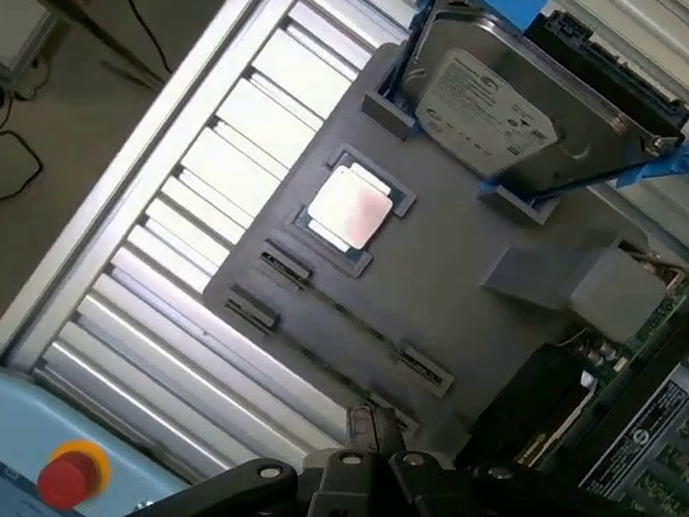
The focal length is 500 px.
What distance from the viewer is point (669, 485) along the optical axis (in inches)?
12.54

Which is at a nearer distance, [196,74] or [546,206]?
[546,206]

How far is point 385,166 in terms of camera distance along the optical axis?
0.323 meters

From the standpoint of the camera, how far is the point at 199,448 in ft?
1.105

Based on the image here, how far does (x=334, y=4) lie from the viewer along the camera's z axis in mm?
329

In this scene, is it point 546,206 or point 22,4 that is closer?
point 546,206

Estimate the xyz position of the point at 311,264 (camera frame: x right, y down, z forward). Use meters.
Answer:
(-0.021, 0.004, 0.323)

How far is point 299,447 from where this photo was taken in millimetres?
338

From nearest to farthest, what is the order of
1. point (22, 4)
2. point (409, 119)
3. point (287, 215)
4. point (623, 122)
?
point (623, 122)
point (409, 119)
point (287, 215)
point (22, 4)

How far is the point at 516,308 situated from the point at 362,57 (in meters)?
0.192

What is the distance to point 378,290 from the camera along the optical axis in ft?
1.067

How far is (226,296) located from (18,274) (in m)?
1.150

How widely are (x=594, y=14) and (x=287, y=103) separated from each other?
210mm

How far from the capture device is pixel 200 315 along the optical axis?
0.335 m

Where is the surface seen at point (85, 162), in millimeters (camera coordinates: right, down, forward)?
(-619, -230, 1183)

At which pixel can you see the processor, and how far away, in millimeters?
[349, 205], 310 millimeters

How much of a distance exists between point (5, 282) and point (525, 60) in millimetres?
1361

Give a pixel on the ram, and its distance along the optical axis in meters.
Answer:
[353, 320], 0.325 meters

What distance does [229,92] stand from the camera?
33.2cm
